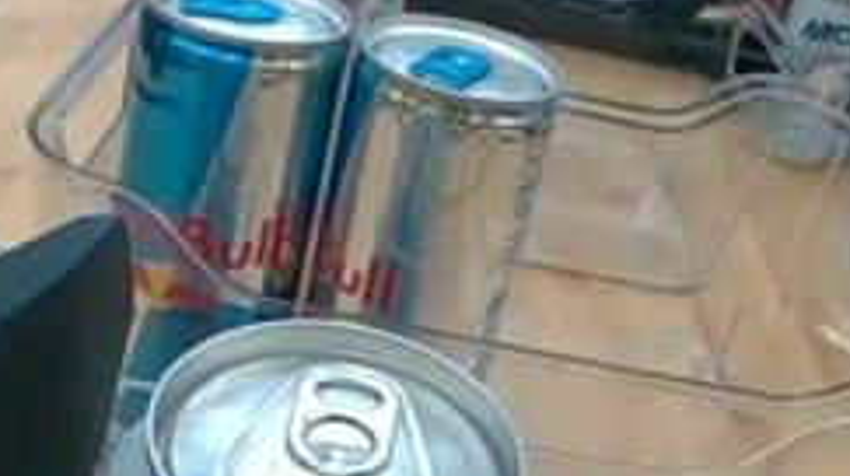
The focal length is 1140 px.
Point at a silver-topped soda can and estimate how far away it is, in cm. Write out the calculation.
Pixel: (456, 89)
Edge pixels: (336, 154), (534, 199)
Size in pixels = √((534 − 336)² + (199 − 154)²) = 203 px
Real size ≈ 5.2 cm
Depth = focal length × real size / size in pixels = 1140 × 5.2 / 203 = 29.2 cm
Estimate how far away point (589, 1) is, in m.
0.756
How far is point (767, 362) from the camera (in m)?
0.427
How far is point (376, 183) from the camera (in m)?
0.284
